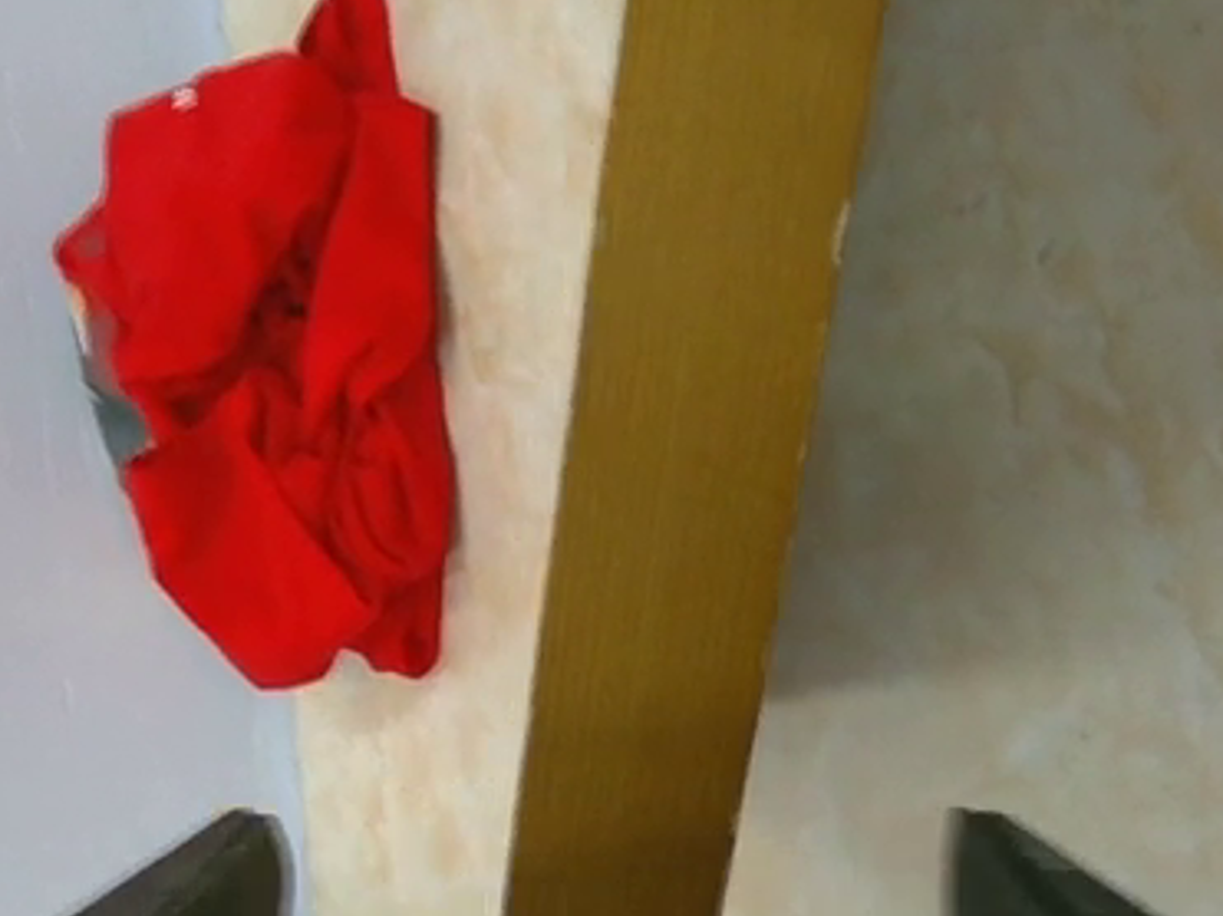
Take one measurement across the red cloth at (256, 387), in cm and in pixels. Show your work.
Actual size ≈ 23.3 cm
Endpoints: (238, 63), (273, 685)
Size in the image = √((273 - 238)² + (685 - 63)²) = 623 px
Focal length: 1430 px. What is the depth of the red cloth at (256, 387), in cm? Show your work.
Distance from the camera = focal length · actual size / size in the image = 1430 · 23.3 / 623 = 53.5 cm
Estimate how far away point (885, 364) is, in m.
0.383
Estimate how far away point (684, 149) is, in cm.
11.0
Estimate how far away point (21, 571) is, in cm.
61.9
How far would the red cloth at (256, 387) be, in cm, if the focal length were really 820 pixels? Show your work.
Distance from the camera = focal length · actual size / size in the image = 820 · 23.3 / 623 = 30.7 cm
